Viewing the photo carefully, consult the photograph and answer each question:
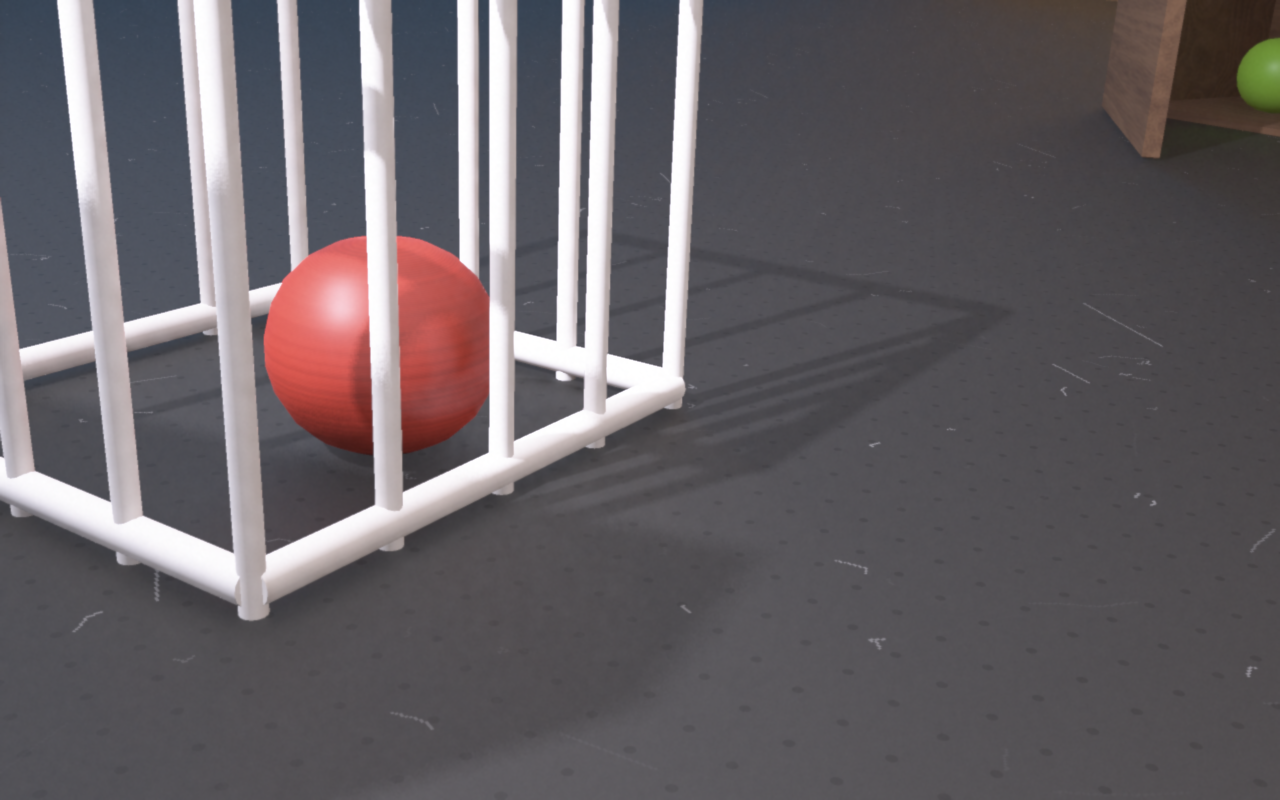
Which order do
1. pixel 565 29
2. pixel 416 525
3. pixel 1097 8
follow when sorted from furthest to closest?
pixel 1097 8 > pixel 565 29 > pixel 416 525

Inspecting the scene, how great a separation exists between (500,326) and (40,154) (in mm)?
665

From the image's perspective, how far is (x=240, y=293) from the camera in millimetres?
314

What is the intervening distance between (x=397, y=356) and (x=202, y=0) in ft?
0.359

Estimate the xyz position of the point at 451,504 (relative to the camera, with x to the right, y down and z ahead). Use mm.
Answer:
(-56, 31, 396)

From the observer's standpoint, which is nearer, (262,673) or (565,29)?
(262,673)

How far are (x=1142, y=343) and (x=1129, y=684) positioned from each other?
1.018 ft

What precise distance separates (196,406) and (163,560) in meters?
0.141

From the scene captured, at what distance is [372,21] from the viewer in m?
0.332

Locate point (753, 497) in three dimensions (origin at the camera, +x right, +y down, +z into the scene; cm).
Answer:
(3.6, 3.1, 42.7)

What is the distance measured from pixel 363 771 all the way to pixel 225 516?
0.139 meters

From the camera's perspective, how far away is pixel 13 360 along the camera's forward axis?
0.378 metres

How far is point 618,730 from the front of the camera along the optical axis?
0.302 metres

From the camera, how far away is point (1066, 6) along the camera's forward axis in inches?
129.35

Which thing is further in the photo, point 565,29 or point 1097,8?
point 1097,8

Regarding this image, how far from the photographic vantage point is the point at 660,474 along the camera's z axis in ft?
1.449

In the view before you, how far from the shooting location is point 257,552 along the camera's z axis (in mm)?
337

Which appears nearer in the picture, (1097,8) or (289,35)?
(289,35)

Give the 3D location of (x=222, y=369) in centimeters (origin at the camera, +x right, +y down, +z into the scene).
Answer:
(-10.0, -0.7, 32.0)

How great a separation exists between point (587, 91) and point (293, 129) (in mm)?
829

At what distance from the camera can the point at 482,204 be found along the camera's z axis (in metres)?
0.831

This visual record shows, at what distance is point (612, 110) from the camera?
1.387 feet

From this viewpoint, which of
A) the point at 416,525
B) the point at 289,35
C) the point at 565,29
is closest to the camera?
the point at 416,525
